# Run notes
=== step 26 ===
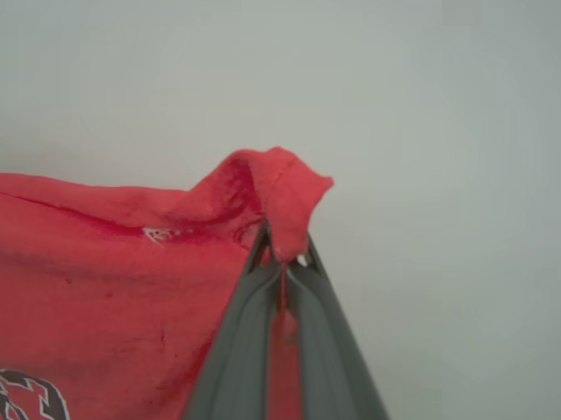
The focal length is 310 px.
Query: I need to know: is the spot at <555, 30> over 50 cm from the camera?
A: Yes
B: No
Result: B
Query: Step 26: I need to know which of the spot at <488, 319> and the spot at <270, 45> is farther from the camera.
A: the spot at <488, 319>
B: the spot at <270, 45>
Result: A
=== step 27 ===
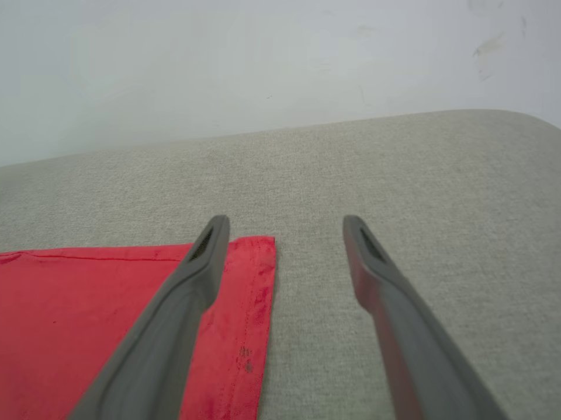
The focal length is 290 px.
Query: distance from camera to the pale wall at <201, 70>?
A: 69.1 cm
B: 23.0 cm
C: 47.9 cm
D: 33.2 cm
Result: C
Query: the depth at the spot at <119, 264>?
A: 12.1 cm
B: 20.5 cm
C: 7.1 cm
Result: B
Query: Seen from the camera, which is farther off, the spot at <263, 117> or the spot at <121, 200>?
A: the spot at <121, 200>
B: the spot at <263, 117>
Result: B
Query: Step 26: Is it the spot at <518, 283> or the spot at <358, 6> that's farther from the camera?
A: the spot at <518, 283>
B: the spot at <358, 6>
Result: A
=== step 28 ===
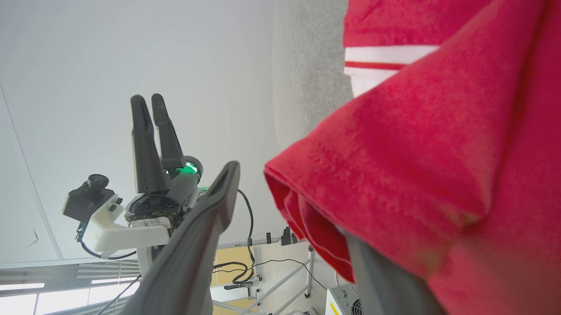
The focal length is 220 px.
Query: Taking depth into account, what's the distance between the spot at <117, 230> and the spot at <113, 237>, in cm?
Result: 0.6 cm
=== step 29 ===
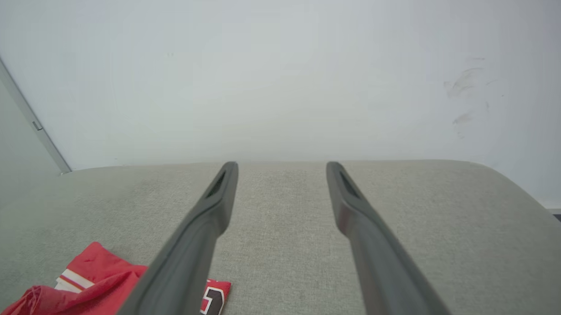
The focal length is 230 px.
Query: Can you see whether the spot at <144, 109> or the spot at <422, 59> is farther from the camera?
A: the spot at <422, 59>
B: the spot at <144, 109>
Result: B
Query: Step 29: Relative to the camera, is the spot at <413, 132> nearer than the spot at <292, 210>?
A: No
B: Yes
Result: A
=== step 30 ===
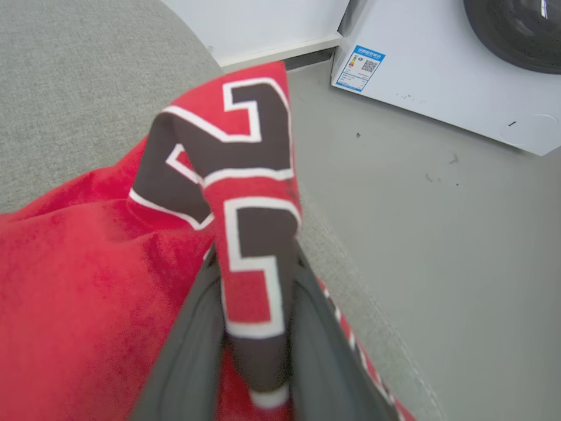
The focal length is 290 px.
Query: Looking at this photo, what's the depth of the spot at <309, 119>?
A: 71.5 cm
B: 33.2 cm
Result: A
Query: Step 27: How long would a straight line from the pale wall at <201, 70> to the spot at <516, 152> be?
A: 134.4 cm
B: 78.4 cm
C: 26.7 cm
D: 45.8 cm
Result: D
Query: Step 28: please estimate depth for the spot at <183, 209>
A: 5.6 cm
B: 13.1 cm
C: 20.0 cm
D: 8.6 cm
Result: C
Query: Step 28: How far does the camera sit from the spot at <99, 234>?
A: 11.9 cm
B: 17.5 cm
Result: B
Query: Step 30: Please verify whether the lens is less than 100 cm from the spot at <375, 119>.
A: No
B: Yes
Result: B
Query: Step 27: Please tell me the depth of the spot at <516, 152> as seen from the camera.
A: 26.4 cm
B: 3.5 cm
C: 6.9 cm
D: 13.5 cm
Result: A
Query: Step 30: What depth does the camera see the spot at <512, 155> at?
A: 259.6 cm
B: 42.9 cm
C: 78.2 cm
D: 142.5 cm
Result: C
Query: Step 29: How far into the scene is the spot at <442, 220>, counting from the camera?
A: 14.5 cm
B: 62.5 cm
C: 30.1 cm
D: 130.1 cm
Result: C
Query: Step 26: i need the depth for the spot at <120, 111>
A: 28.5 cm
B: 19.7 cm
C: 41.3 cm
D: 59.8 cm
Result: A
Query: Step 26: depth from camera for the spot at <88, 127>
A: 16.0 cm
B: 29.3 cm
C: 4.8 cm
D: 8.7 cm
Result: B
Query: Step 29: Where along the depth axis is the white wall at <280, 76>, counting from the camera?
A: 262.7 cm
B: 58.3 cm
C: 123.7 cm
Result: B
